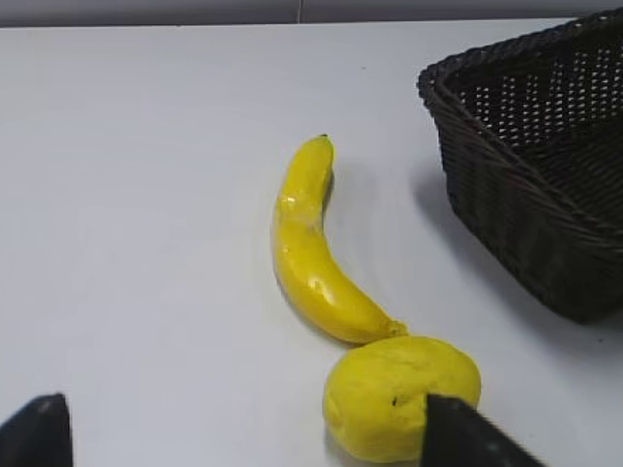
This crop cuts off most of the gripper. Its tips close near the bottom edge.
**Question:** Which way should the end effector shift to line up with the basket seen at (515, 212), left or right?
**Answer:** right

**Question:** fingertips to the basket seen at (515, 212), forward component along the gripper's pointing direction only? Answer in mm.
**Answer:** 297 mm

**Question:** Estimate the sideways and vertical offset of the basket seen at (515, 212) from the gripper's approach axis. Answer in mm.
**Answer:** right by 162 mm, down by 45 mm

